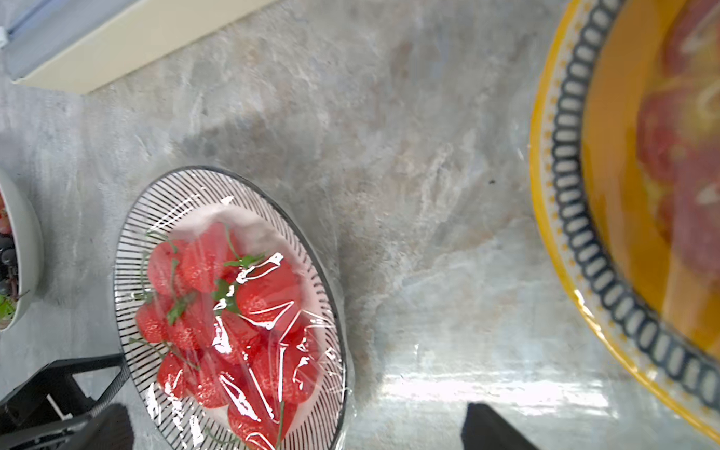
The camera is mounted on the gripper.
Q1. From the viewpoint of this shot, is pixel (653, 231) under 70 mm away?
A: No
B: Yes
A1. A

Q2. At what distance from the camera does pixel (591, 22) appear?
A: 201 mm
B: 137 mm
C: 297 mm
A2. B

Q3. Which is the more faraway one, pixel (425, 10) or pixel (20, 54)?
A: pixel (425, 10)
B: pixel (20, 54)
A3. B

